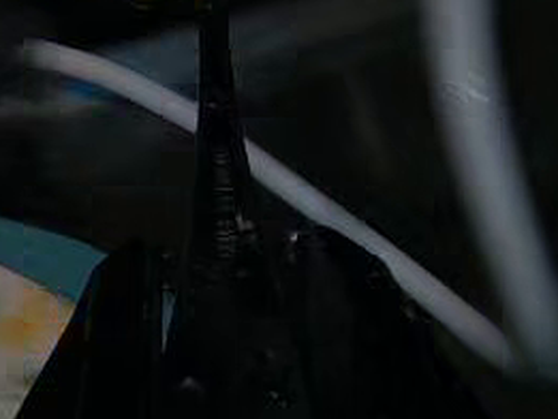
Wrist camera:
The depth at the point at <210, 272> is 10.1 centimetres.
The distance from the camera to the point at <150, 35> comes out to 35.1 centimetres.
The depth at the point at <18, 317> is 19.4 centimetres.
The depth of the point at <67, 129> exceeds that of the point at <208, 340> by 23.6 centimetres.
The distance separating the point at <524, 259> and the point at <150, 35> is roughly 19.1 centimetres.
